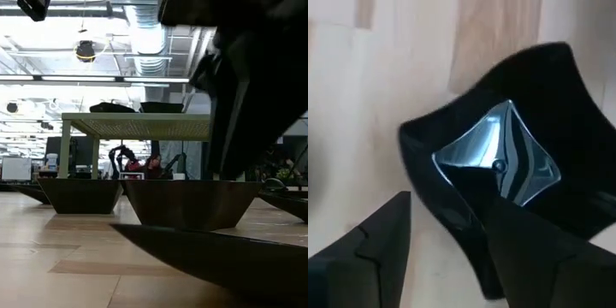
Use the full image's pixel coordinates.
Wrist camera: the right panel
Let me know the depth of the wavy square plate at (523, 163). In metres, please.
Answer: approximately 0.131 metres
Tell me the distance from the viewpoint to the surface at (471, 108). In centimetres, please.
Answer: approximately 12.4 centimetres
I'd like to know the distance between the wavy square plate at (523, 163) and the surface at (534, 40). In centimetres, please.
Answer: approximately 7.4 centimetres
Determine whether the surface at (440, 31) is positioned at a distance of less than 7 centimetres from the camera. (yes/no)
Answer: no
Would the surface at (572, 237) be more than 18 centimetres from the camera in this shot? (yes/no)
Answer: no
